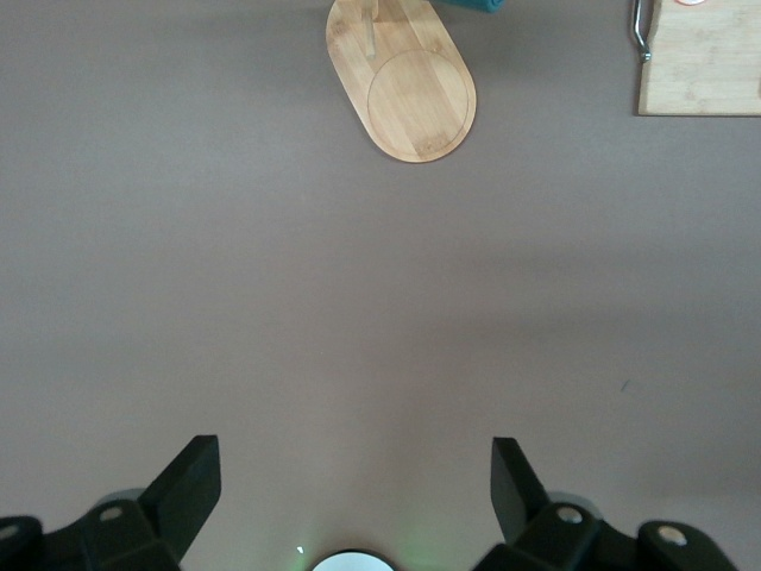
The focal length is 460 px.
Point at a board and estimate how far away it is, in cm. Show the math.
Location: (402, 71)
Endpoints: (349, 98), (454, 45)
Size in pixels = sqrt((454 - 349)**2 + (98 - 45)**2) = 118 px
Real size ~ 13.7 cm
Distance from the camera = focal length * real size / size in pixels = 460 * 13.7 / 118 = 53.4 cm
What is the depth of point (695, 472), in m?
0.654
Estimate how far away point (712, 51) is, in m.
0.529
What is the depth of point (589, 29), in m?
0.540
